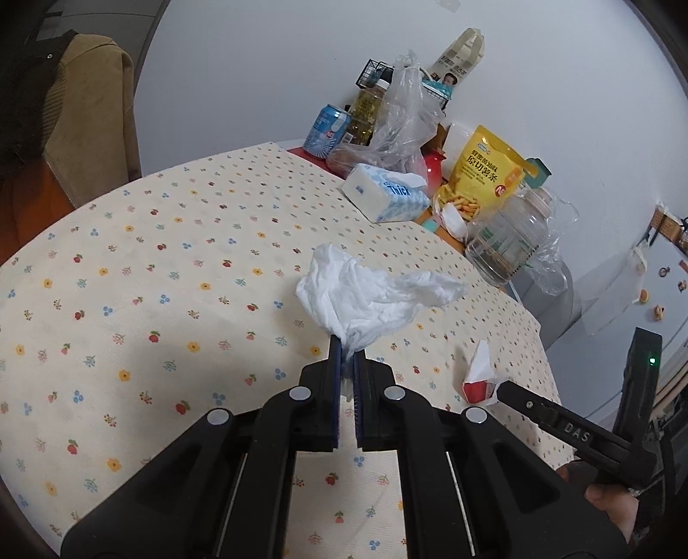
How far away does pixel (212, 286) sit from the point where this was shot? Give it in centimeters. The camera is 17.3 cm from pixel (212, 286).
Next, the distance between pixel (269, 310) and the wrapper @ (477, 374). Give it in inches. Around 7.6 in.
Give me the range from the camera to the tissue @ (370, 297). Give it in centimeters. It's about 13.7 cm away.
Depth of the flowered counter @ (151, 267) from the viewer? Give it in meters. Roughly 0.153 m from the viewpoint.
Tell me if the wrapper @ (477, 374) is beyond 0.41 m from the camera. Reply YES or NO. NO
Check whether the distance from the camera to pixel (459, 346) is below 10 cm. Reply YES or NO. NO
